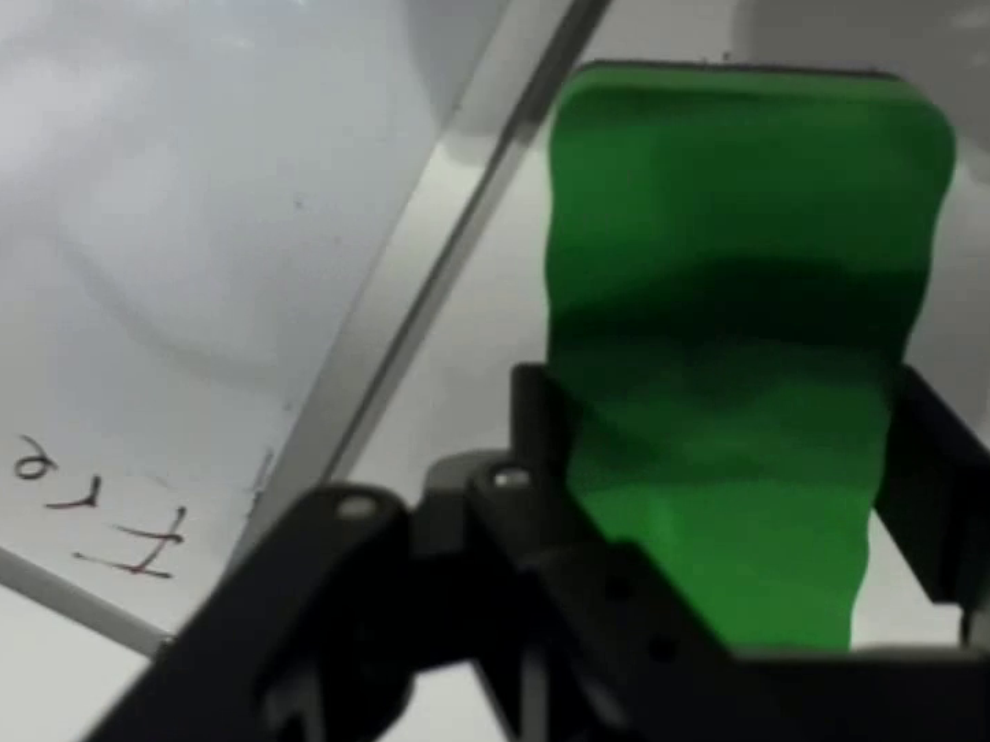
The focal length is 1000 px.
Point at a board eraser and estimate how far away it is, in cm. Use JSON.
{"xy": [751, 189], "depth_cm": 13.9}
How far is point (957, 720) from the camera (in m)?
0.088
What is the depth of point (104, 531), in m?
0.287
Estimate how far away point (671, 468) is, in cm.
15.7
